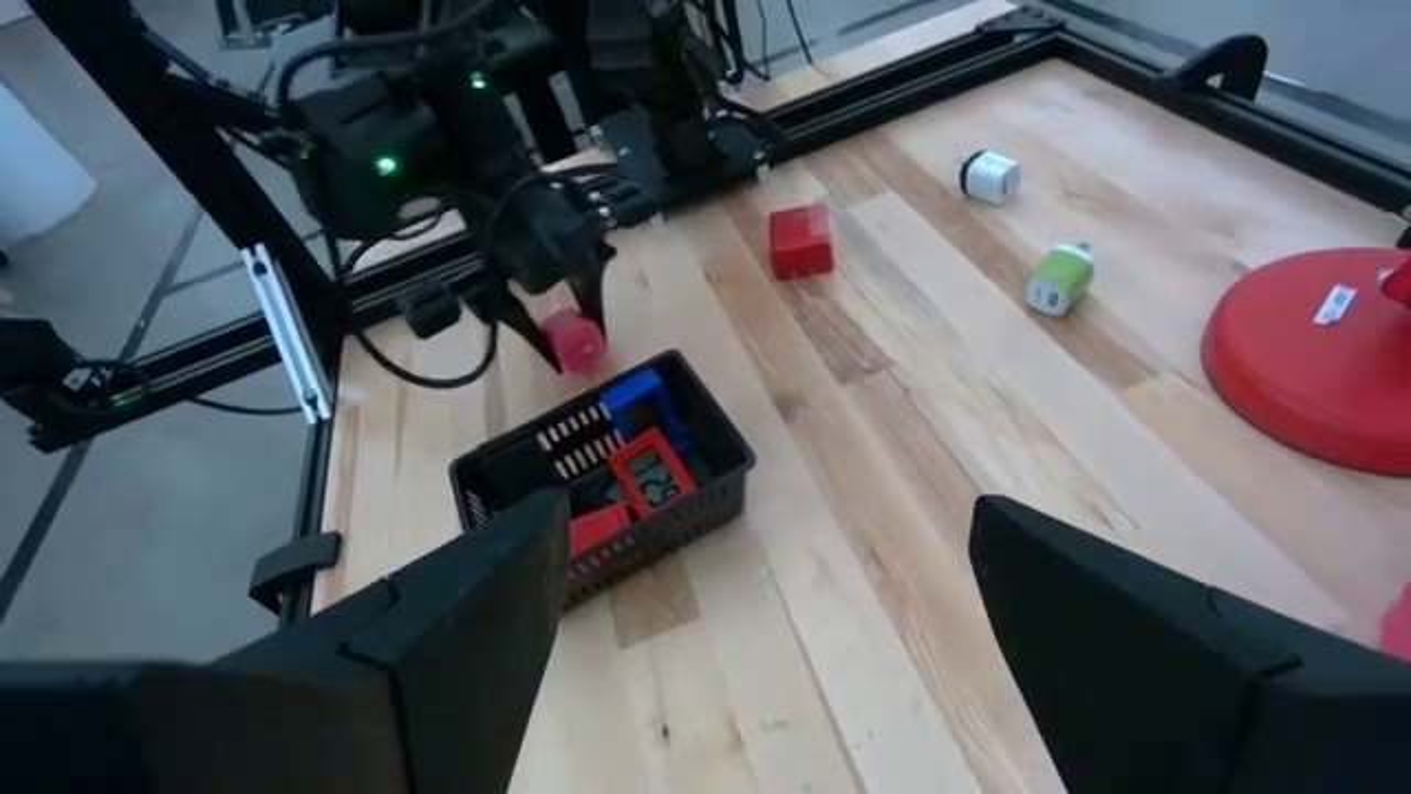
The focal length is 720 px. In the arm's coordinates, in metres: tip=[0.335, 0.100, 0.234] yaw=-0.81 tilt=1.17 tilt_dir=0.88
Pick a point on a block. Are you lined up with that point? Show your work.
Block: at (576, 338)
Spot straight below the gripper: below the picture
Offset right in the picture ~ -0.163 m
Offset up in the picture ~ 0.329 m
Picture right, in the arm's axes = (cos(yaw), sin(yaw)) = (cos(-0.81), sin(-0.81)) = (0.689, -0.724)
Picture up, in the arm's axes = (-sin(yaw), cos(yaw)) = (0.724, 0.689)
Move = offset right * picture right + offset up * picture up = -0.163 * (0.689, -0.724) + 0.329 * (0.724, 0.689) = (0.126, 0.345) m
Target = tip + move = (0.335, 0.100) + (0.126, 0.345) = (0.461, 0.445) m
Length of the move = sqrt(0.126**2 + 0.345**2) = 0.367 m
Lined up (within 0.02 m)? 0.367 >= 0.02, so no
